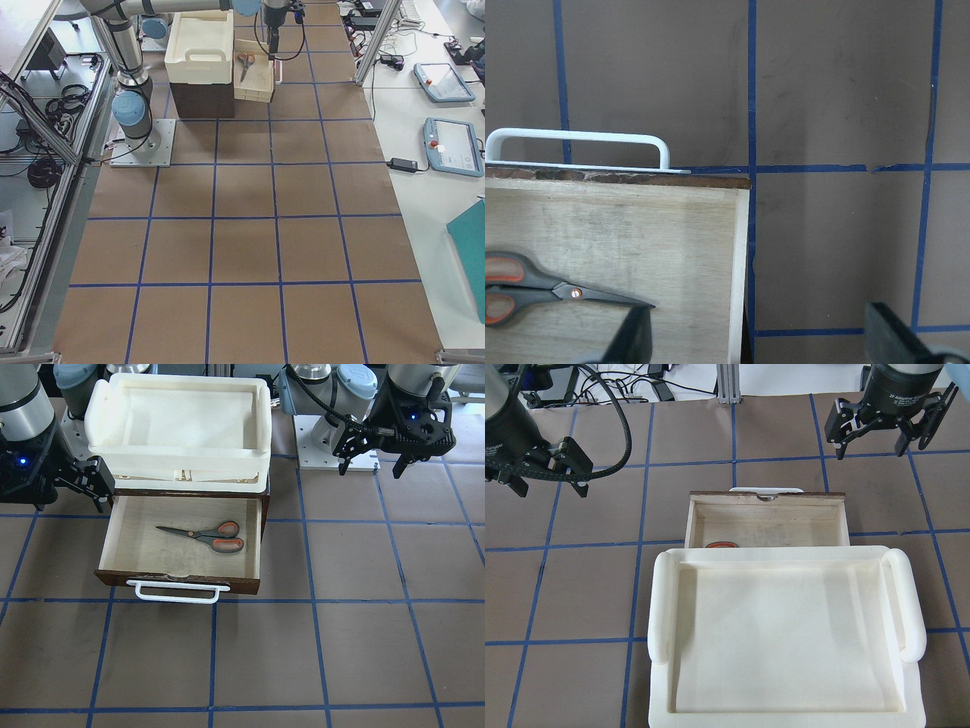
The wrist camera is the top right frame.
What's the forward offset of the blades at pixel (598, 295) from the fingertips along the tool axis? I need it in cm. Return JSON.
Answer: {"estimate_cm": 19.1}
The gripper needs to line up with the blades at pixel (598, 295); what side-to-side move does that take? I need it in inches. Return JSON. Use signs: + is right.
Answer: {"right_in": -5.7}
